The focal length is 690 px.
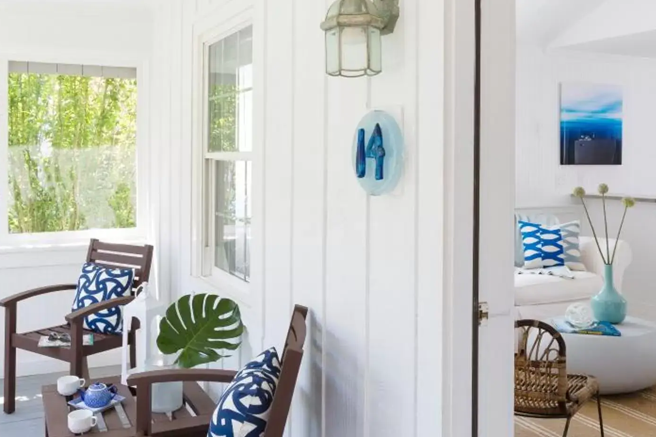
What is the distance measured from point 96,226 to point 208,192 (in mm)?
1484

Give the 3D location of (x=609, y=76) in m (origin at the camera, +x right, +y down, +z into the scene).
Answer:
(2.42, -1.26, 6.24)

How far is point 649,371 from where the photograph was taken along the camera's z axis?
4139 mm

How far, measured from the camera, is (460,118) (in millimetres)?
1782

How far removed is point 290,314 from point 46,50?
9.31ft

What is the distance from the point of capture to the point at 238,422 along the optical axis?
6.83ft

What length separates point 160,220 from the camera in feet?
14.5

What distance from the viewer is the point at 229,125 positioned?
135 inches

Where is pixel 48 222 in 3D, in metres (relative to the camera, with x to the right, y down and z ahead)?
(-1.97, 0.02, 4.66)

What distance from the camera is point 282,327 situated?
2.76 metres

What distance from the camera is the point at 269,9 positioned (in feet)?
8.88

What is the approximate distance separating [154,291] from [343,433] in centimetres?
249

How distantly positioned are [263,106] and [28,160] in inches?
97.6

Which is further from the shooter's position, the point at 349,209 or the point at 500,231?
the point at 349,209

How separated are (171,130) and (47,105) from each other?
1.07 meters

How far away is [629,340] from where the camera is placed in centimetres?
405

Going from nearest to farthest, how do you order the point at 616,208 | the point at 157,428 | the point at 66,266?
the point at 157,428 → the point at 66,266 → the point at 616,208

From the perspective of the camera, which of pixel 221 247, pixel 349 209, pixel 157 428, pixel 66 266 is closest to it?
pixel 349 209

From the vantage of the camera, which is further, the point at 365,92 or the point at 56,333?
the point at 56,333

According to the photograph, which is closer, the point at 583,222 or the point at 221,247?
the point at 221,247

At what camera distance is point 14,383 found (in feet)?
12.6

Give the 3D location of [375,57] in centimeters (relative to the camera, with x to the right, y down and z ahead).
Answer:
(13, -46, 195)

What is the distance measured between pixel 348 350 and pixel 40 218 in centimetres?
314
